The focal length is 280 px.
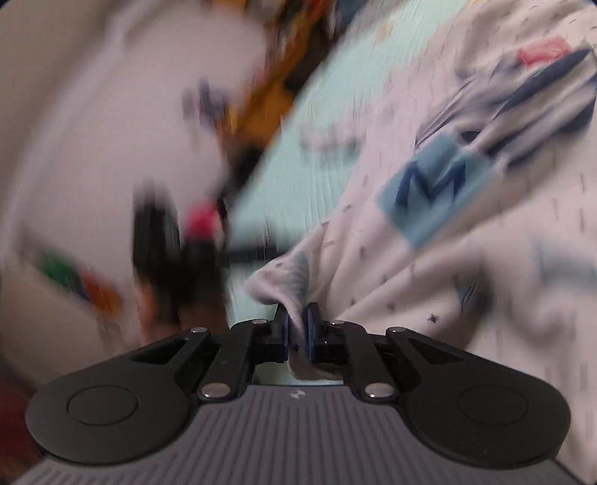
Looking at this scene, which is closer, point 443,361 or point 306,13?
point 443,361

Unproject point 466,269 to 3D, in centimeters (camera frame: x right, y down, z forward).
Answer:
(8.9, 1.4, 13.0)

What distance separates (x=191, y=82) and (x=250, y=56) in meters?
0.611

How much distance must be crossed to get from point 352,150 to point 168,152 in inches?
78.58

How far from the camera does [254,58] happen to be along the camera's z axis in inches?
83.97

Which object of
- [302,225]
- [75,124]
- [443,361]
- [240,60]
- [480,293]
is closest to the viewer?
[443,361]

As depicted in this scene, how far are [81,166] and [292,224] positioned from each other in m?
2.245

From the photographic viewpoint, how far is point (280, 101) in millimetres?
1676

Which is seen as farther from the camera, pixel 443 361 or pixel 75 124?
pixel 75 124

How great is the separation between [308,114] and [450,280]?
75.7 cm

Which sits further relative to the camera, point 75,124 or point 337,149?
point 75,124

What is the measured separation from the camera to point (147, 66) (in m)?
1.783

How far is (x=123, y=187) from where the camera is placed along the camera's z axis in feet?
6.022

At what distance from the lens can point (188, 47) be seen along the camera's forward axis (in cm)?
190.2

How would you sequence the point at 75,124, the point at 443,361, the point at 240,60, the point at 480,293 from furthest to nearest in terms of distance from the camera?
1. the point at 240,60
2. the point at 75,124
3. the point at 480,293
4. the point at 443,361

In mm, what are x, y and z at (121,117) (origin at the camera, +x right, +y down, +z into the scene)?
(-1454, -1035, 1751)

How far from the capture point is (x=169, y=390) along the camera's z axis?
53 mm

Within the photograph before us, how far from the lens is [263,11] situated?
72.54 inches

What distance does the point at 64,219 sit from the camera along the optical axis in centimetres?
168.0

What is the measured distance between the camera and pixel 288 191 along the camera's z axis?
544 mm

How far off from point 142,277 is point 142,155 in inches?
82.75

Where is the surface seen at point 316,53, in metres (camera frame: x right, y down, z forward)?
(0.147, -1.631, 1.981)

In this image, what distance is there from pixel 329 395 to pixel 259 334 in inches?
1.78
